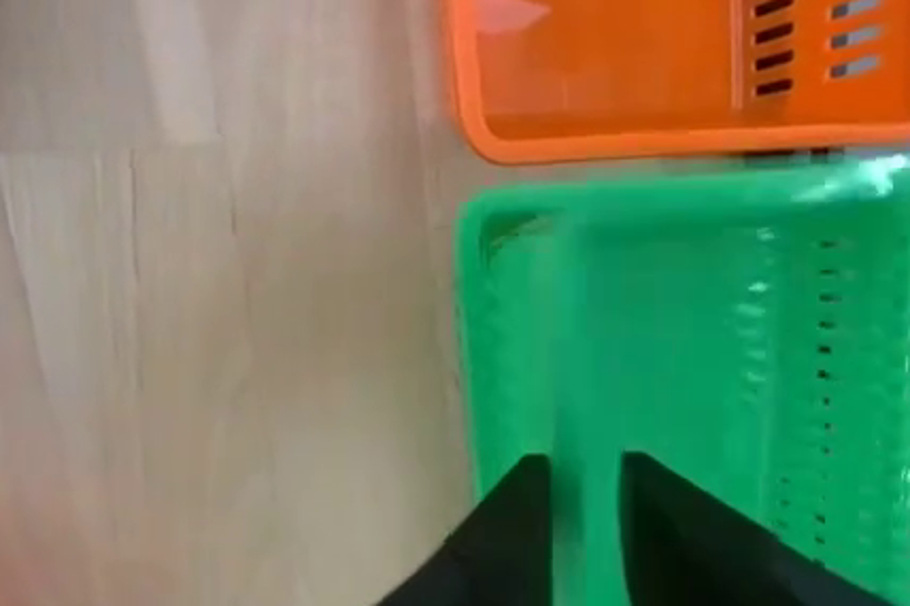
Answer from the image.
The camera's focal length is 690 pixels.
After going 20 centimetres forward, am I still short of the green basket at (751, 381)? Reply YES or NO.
NO
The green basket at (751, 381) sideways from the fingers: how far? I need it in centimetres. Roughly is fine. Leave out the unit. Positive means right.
+5
